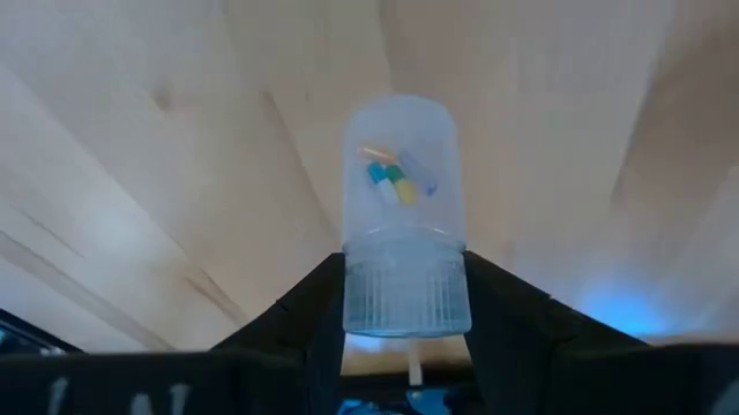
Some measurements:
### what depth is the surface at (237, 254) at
8.9 inches.

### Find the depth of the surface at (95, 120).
6.3 inches.

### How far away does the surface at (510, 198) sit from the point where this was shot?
7.1 inches.

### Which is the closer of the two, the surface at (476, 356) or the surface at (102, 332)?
The surface at (476, 356).

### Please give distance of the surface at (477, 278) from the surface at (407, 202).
1.0 inches.

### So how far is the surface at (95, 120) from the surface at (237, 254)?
4.0 inches.

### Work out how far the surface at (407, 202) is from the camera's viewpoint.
3.8 inches.

